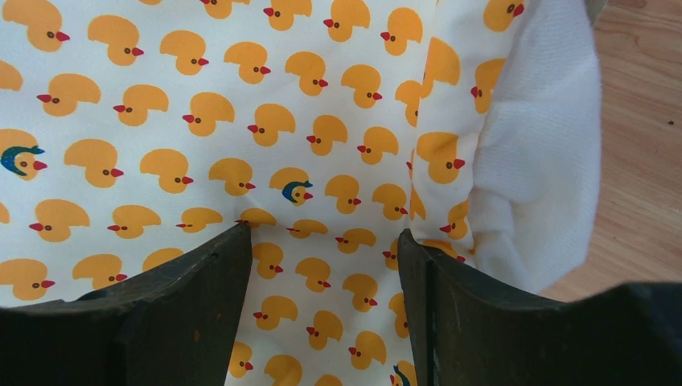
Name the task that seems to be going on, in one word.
Folding
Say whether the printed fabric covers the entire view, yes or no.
No, a brown wood-look surface is also visible on the right.
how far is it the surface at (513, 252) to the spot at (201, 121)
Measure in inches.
4.7
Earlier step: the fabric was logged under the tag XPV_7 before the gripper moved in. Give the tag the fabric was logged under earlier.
XPV_7
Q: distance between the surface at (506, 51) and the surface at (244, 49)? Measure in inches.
3.5
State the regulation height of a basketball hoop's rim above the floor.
10 feet (about 3.05 m)
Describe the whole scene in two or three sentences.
A white fabric printed with orange duck heads fills most of the view, with its plain white underside showing along a turned edge on the right. Two dark gripper fingers reach in from the bottom, and a brown wood-look surface is visible on the right.
